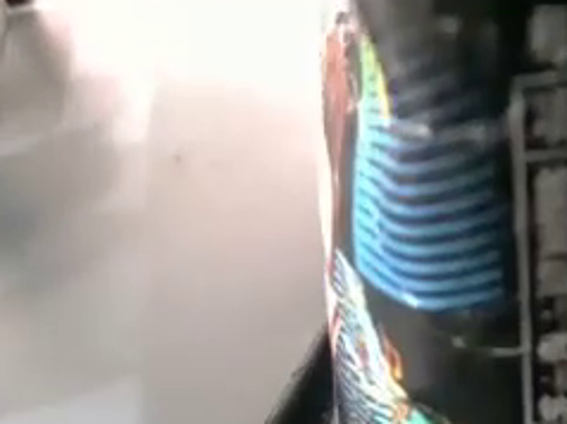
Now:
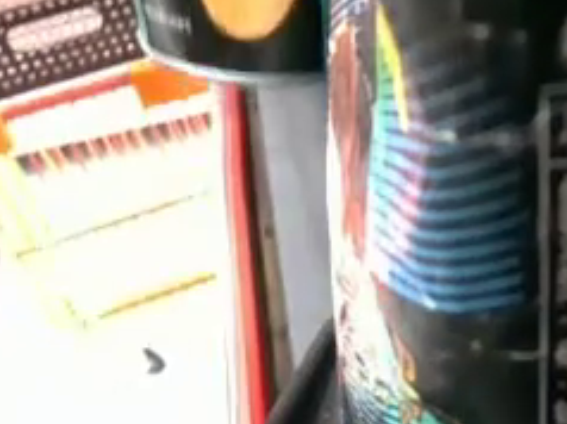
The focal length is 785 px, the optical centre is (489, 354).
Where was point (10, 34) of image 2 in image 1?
out of view
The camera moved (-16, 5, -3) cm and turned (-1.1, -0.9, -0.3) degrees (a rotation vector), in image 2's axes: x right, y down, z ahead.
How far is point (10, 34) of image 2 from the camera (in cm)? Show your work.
In image 1: out of view, so can't triangulate
Estimated depth ~ 64.0 cm
